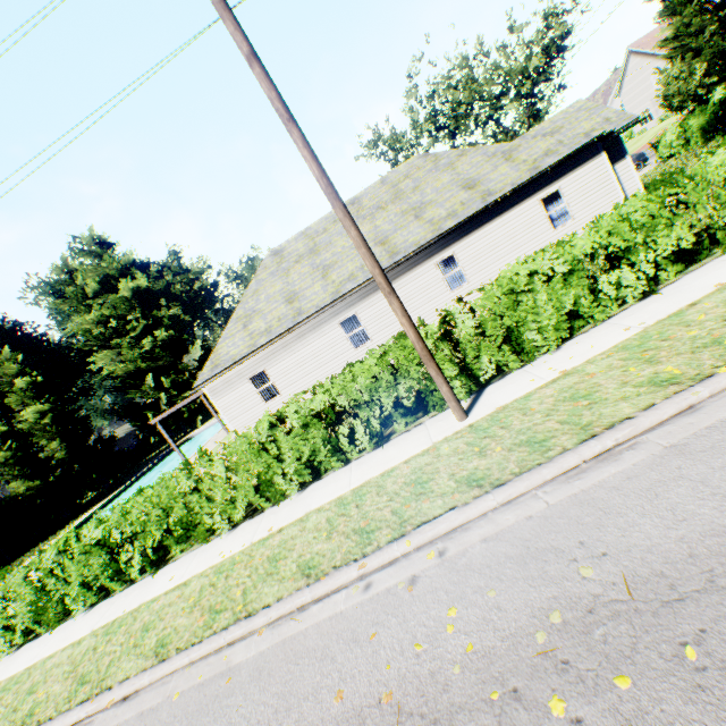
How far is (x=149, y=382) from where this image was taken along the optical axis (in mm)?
40031

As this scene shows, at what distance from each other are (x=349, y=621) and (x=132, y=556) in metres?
10.1

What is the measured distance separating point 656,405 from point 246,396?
1585 cm

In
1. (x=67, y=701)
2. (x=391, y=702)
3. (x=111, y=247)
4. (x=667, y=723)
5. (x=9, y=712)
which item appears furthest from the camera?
(x=111, y=247)

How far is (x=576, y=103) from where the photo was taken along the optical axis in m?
16.8

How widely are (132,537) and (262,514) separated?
3874mm

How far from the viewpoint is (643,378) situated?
15.9 feet

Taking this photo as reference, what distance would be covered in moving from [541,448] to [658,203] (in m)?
5.59

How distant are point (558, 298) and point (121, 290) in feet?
146

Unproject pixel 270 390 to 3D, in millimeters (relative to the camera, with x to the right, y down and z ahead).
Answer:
(-4481, 1347, 17594)

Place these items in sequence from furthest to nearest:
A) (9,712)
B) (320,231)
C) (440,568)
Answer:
1. (320,231)
2. (9,712)
3. (440,568)

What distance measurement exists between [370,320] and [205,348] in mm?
36740

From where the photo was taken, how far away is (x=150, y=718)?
445cm

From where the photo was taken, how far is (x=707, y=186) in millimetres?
6621

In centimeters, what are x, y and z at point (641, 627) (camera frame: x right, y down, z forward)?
(196, 187, 256)

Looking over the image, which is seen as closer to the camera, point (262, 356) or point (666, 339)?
point (666, 339)

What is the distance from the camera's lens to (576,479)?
4105mm

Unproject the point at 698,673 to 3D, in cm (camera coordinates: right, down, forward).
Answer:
(204, 189, 221)

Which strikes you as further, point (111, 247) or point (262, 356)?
point (111, 247)

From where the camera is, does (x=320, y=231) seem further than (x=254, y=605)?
Yes

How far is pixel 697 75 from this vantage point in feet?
107

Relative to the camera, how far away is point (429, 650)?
3.27 metres

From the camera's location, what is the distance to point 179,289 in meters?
43.3
